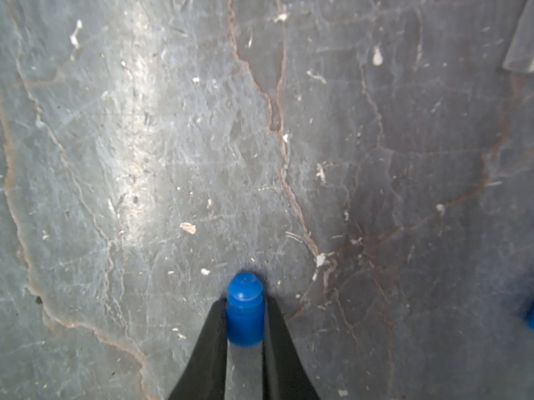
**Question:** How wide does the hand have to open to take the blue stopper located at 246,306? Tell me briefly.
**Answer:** About 1.5 cm, judging by the image.

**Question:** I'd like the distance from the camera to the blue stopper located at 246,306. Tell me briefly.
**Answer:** Roughly 8.7 cm from the viewpoint.

